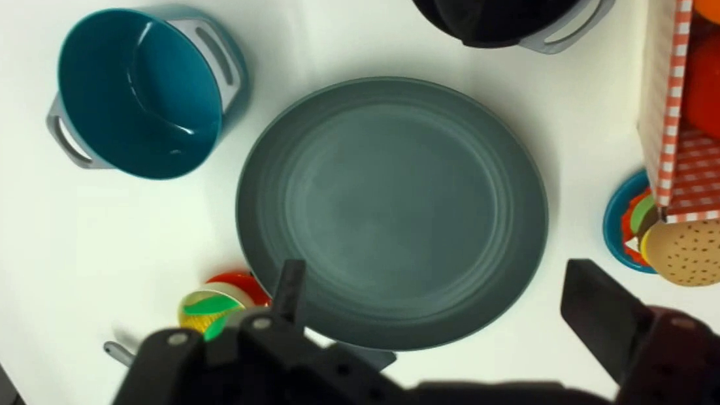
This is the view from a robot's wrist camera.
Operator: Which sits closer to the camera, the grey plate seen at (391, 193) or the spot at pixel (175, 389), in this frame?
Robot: The spot at pixel (175, 389).
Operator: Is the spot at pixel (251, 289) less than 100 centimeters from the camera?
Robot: Yep.
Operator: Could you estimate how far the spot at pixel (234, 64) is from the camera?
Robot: 30.9 centimeters.
